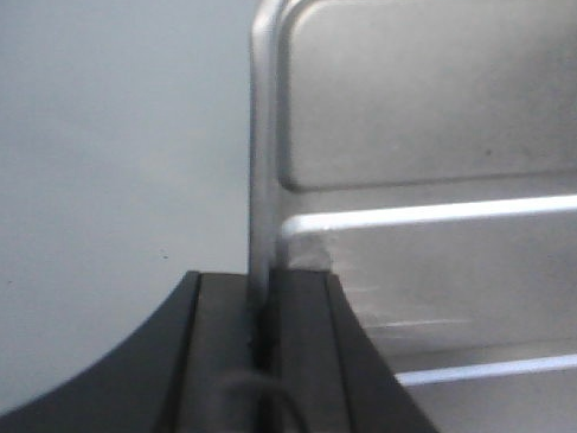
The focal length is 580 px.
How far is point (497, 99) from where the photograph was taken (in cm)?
13.6

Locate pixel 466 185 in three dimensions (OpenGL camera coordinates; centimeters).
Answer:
(4.2, 0.7, -14.3)

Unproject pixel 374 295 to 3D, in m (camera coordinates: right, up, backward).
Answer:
(0.021, -0.020, -0.149)

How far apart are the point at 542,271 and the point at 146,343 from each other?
0.110m

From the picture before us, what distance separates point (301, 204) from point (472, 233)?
45mm

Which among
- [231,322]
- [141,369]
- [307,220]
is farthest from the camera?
[307,220]

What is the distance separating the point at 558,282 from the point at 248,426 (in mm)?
110

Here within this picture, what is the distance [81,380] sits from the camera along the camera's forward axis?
0.075 meters

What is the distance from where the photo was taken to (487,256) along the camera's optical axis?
5.95 inches

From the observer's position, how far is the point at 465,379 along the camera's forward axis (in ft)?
0.534

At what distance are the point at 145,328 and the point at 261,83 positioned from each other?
50 millimetres

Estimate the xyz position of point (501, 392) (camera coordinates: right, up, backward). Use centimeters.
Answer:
(5.7, -4.7, -16.8)

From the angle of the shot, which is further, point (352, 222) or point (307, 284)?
point (352, 222)

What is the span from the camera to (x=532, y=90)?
13.7 centimetres

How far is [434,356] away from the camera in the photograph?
0.525 feet

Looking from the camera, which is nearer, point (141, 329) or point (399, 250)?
point (141, 329)

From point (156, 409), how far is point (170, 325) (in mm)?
25

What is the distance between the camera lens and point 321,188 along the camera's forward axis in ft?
0.435

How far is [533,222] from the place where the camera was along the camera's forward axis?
150 mm

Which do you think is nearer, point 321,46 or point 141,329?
point 141,329

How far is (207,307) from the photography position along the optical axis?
0.104 m

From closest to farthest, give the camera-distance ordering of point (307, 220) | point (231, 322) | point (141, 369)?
point (141, 369), point (231, 322), point (307, 220)

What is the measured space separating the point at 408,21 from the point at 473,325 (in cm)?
8.0
